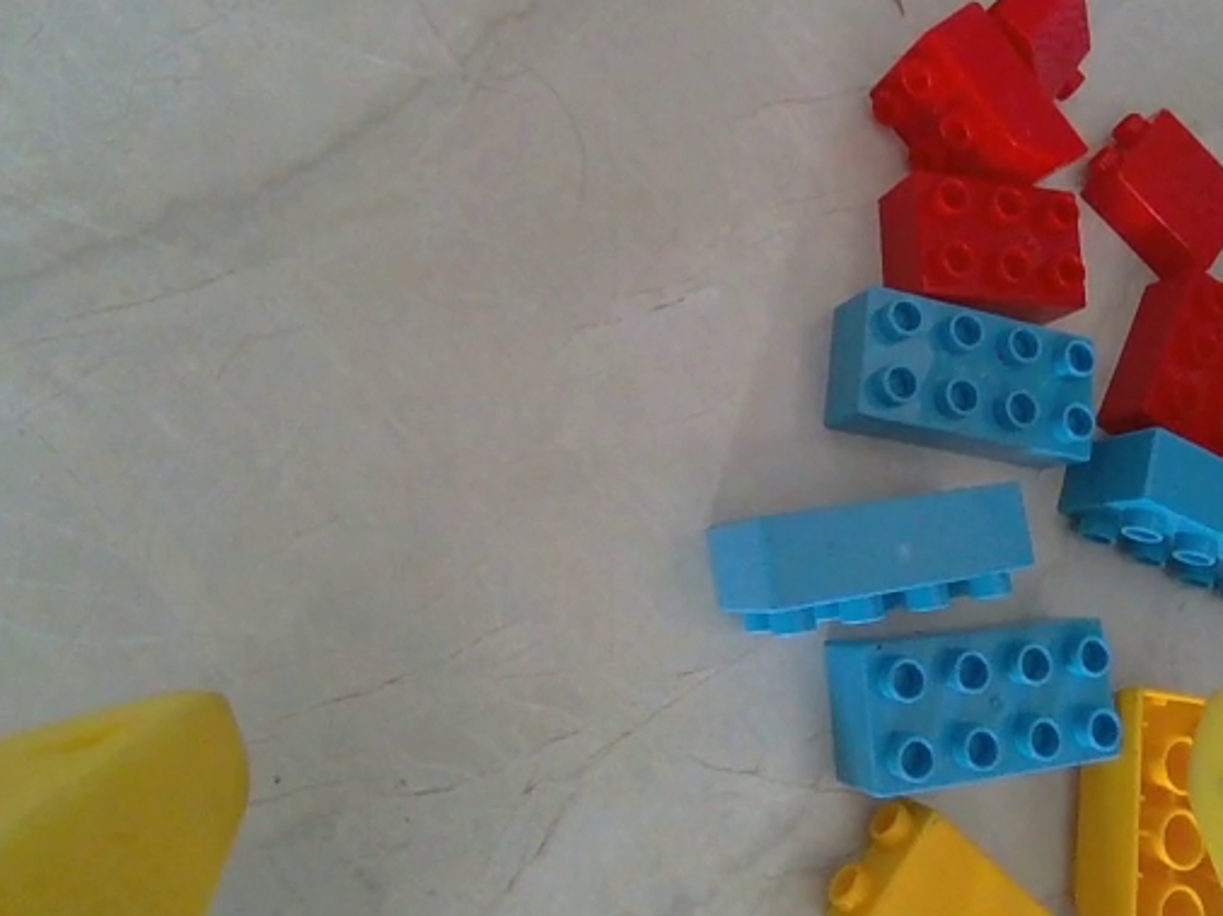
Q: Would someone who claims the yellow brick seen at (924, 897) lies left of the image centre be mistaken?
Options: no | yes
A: yes
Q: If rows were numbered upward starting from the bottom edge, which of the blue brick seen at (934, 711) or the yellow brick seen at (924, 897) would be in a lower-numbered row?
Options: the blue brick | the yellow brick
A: the yellow brick
